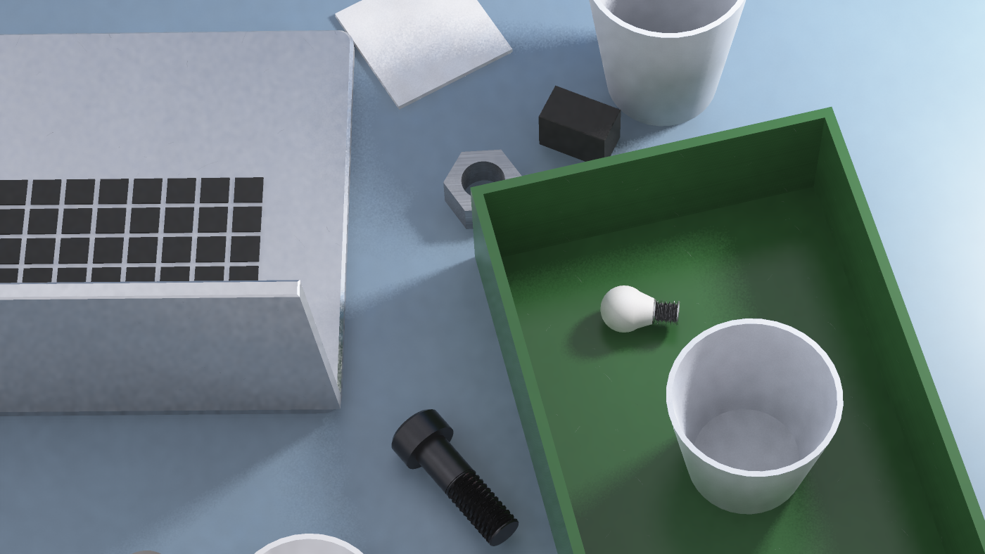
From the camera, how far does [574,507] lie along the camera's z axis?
4.406 feet

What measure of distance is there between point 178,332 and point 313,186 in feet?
0.770

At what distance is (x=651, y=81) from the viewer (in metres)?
1.408

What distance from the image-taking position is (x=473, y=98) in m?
1.472

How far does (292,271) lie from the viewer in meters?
1.406

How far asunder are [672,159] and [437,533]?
0.236 m

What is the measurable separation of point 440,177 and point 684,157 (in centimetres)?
15.2

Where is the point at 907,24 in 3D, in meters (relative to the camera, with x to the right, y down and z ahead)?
(0.242, -0.147, 1.489)

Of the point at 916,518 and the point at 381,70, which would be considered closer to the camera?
the point at 916,518

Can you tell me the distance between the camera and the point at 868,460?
4.434 feet

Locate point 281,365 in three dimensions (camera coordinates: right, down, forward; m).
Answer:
(-0.106, 0.044, 1.277)

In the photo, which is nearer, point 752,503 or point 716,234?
point 752,503

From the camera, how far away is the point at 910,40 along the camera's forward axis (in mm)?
1483

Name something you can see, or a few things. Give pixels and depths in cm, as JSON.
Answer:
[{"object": "tile", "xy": [422, 43], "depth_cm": 148.7}, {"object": "bulb", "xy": [634, 309], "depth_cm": 137.3}]

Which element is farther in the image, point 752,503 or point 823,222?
point 823,222

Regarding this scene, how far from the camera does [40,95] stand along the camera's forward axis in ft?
4.812

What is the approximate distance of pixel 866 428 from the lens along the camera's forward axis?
4.463 ft

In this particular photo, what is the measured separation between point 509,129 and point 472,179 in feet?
0.137
